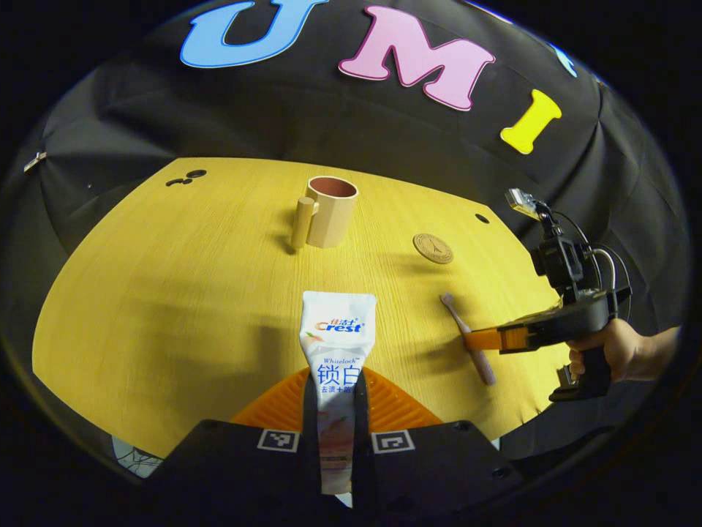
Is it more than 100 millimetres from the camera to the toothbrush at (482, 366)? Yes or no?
yes
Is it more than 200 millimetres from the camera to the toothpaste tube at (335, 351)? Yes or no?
no
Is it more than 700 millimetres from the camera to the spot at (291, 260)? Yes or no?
no
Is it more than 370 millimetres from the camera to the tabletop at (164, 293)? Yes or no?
no
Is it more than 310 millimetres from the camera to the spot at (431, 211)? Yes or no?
yes
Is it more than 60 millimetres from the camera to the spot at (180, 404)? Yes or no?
yes
